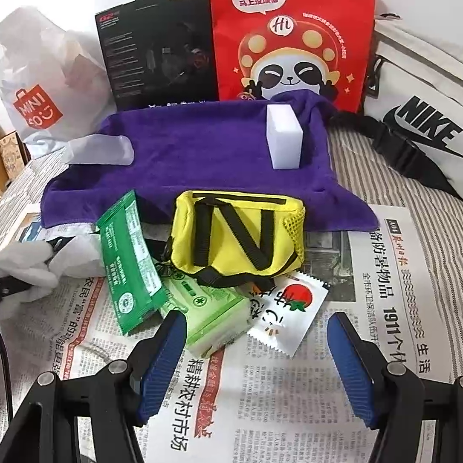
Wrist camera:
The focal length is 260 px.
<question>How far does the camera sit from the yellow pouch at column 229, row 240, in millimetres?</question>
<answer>Roughly 194 millimetres from the viewpoint.</answer>
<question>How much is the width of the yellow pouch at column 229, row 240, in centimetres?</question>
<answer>Somewhere near 9.8 centimetres.</answer>
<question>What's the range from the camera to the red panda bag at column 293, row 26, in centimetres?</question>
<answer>Around 26.7 centimetres.</answer>
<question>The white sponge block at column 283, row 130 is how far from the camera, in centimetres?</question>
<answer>Looks like 25.7 centimetres.</answer>
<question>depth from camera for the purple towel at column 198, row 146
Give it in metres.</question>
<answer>Approximately 0.334 metres.</answer>
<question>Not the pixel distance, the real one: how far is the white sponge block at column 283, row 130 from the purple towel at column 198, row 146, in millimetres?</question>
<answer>Close to 134 millimetres.</answer>
